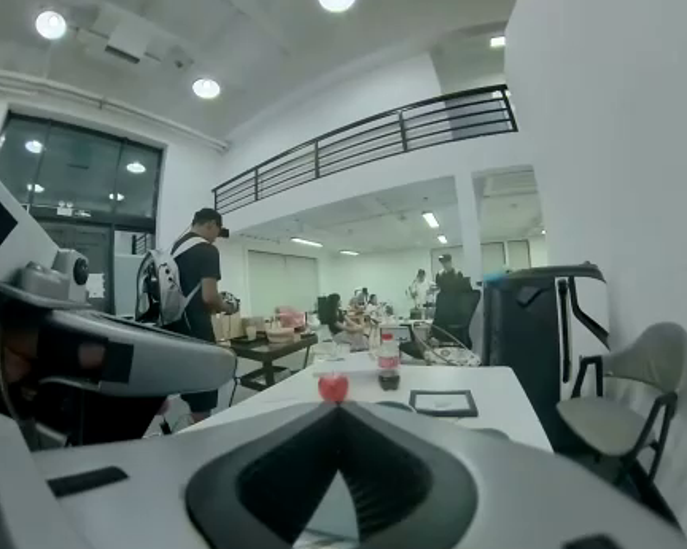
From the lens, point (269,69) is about 3.61 m away.
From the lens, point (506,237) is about 5.60 m away.
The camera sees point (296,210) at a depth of 3.96 m.
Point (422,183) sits 3.02 m from the camera.
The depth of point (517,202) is 3.67 m.
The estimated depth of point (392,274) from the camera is 6.65 m.
